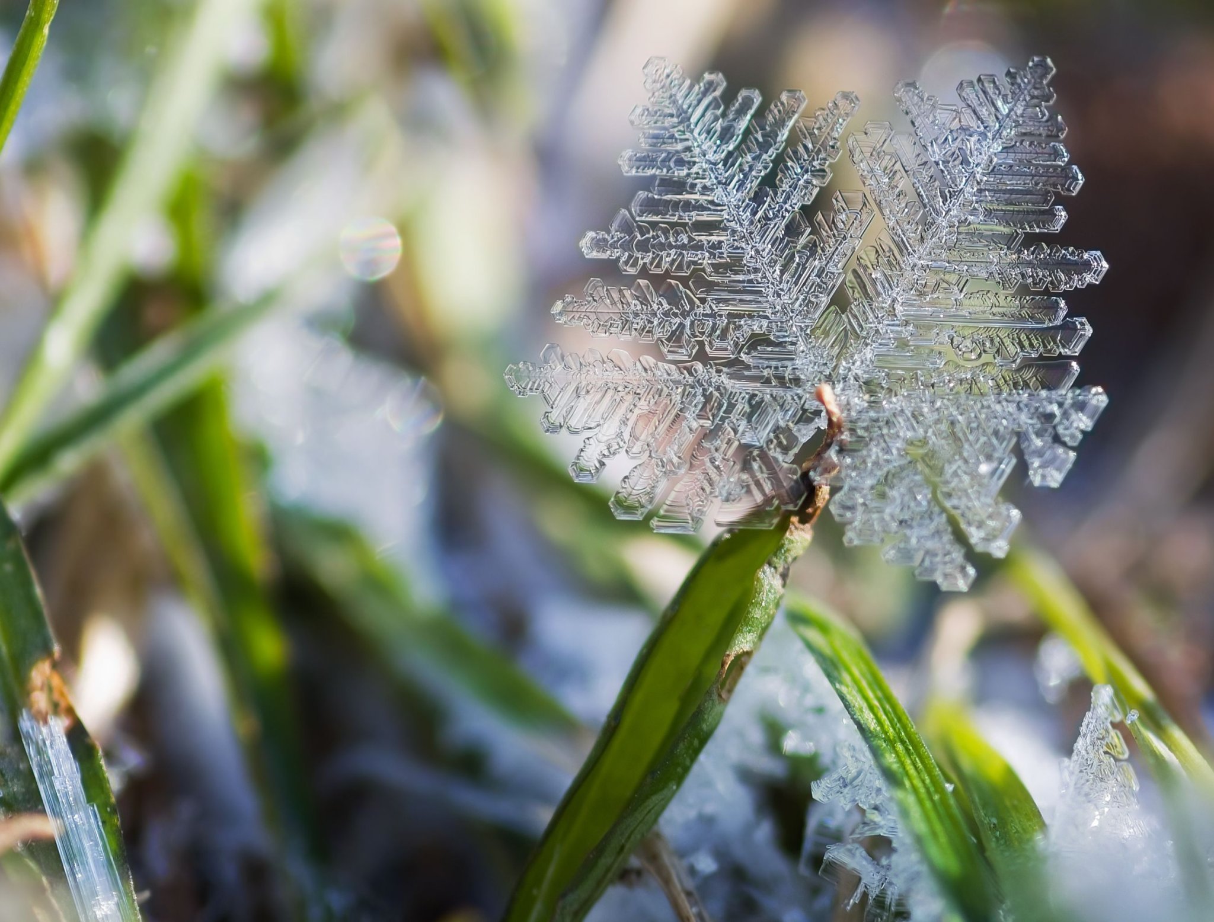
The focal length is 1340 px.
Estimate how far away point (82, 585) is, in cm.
3.9
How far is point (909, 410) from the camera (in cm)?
2.6
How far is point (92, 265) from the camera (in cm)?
3.6
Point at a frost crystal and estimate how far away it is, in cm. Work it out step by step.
Pixel: (831, 316)
Edge pixels: (507, 374), (1104, 272)
Apparent size = sqrt((1104 - 507)**2 + (374 - 272)**2) = 606 px
Physical size ~ 1.2 cm
Distance = focal length * physical size / apparent size = 1340 * 1.2 / 606 = 2.7 cm
